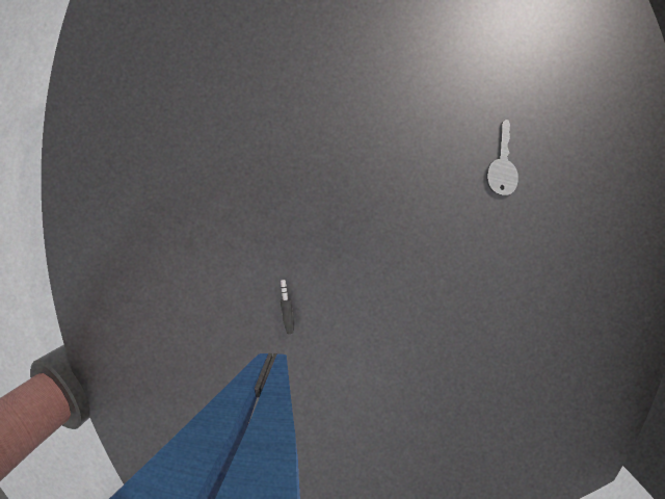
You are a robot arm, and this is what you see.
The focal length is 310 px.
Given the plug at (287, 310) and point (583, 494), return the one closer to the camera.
The plug at (287, 310).
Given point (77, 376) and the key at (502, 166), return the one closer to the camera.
The key at (502, 166).
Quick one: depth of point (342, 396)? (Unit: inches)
That's 8.7 inches.
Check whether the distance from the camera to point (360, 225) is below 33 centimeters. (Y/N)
Y
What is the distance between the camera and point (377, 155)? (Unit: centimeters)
The camera is 19.7 centimeters from point (377, 155).
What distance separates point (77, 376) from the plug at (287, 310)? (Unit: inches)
About 10.2 inches, straight-line.
